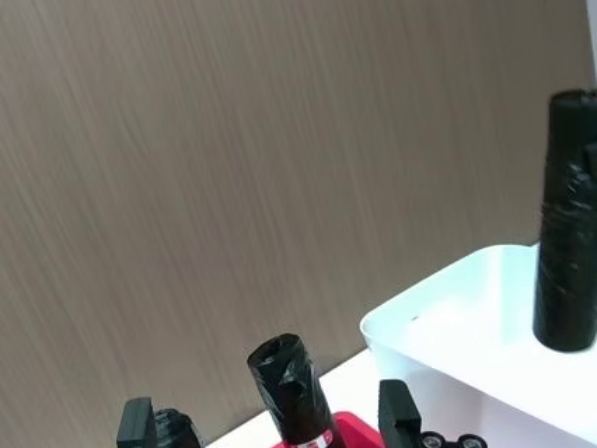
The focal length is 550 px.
Measured from the camera, the surface at (24, 4) is forty-five centimetres away.
The surface at (541, 410) lies at roughly fifty-one centimetres from the camera.
Comparing how far the surface at (321, 34) and the surface at (24, 132) are from the camera, the farther is the surface at (321, 34).
